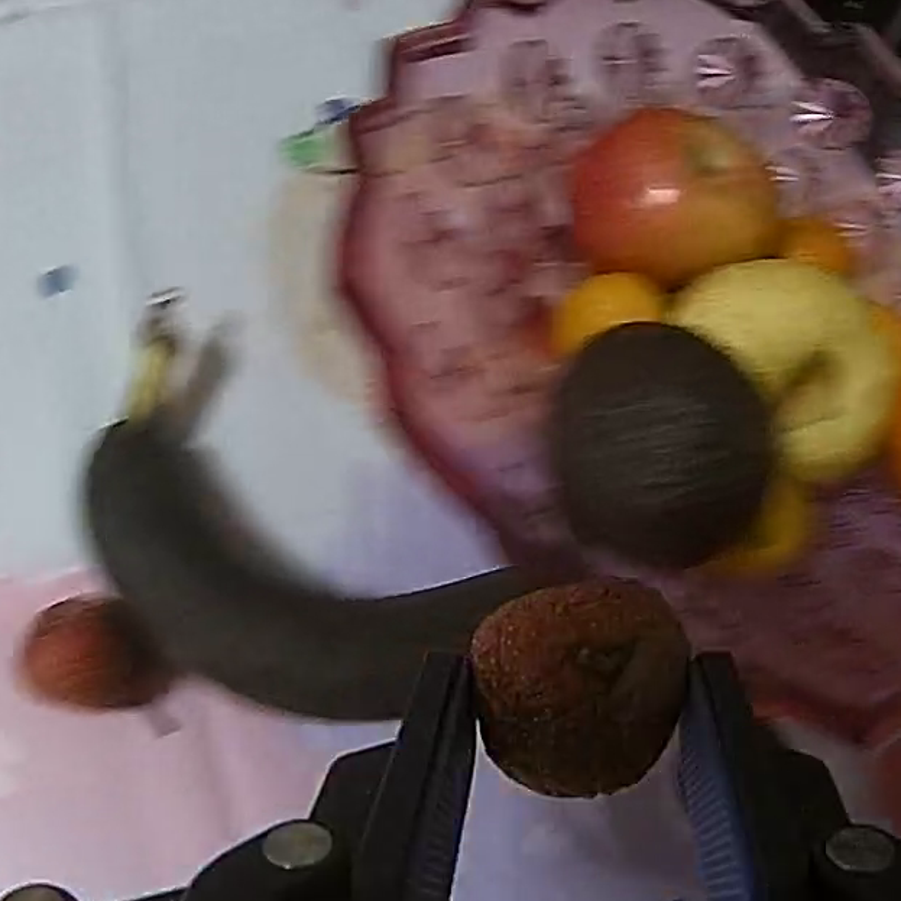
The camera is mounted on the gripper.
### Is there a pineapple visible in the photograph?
No, there is not.

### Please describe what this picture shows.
A gripper holds a brown, rough-skinned fruit above a pale surface, near other fruit, some of which is gathered on a pinkish-red, patterned tray or mat.

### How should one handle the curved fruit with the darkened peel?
Lift it gently with light pressure, as its peel may be soft and easily split.

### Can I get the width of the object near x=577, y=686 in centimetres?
About 2.8 cm

